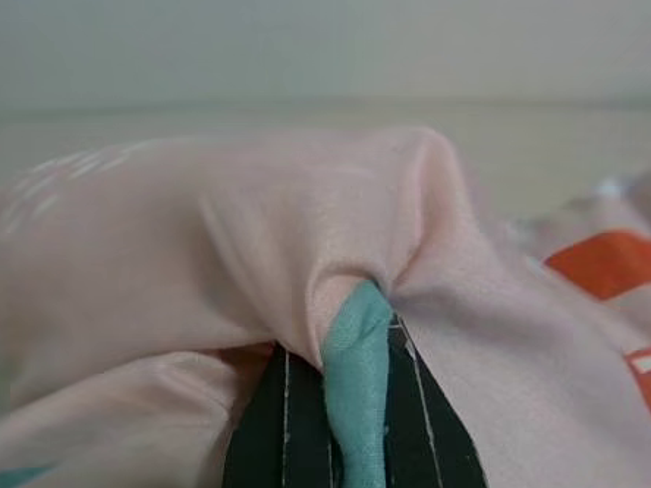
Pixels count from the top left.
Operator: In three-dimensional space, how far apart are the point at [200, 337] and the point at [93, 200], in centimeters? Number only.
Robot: 6.0
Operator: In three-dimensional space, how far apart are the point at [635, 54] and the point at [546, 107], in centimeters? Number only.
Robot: 14.3
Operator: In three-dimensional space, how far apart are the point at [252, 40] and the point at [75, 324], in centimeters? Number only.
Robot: 75.1
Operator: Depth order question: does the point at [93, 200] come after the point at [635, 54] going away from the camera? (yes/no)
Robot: no
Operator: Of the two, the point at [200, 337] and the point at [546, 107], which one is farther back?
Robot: point at [546, 107]
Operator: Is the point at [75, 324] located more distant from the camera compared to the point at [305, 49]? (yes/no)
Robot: no
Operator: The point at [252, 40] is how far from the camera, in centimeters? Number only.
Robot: 81.4
